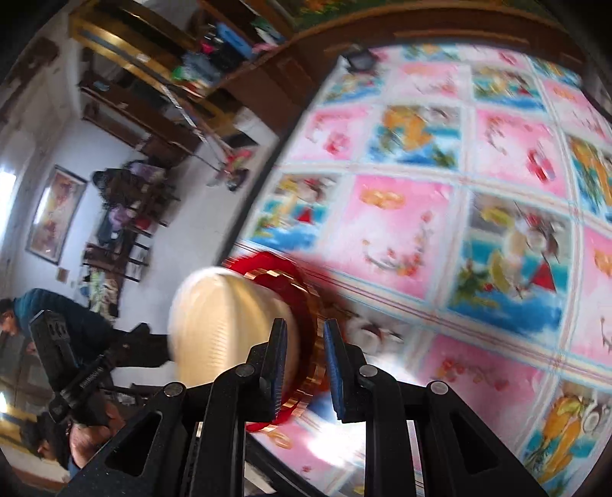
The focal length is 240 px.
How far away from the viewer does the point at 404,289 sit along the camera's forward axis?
0.208 m

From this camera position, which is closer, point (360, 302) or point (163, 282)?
point (360, 302)

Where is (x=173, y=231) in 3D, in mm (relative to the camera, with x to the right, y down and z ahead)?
(-1559, -397, 2510)

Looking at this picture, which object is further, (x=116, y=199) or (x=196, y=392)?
(x=116, y=199)

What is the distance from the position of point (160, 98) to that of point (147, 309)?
4.400 m

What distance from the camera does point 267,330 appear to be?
17.8 centimetres

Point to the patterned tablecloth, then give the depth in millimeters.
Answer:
(477, 213), 182 millimeters

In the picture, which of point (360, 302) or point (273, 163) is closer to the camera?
point (360, 302)

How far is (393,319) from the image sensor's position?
0.205m

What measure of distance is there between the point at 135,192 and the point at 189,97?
1474 mm

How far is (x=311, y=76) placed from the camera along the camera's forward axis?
110.6cm

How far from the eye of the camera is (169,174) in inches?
145.11

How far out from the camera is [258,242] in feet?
1.137

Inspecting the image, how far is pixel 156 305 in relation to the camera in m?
2.222

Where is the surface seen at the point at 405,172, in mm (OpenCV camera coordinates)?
(122, -108, 243)

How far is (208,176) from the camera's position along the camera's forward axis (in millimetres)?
2406

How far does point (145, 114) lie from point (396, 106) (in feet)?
12.437

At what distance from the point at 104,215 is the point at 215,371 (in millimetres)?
3905
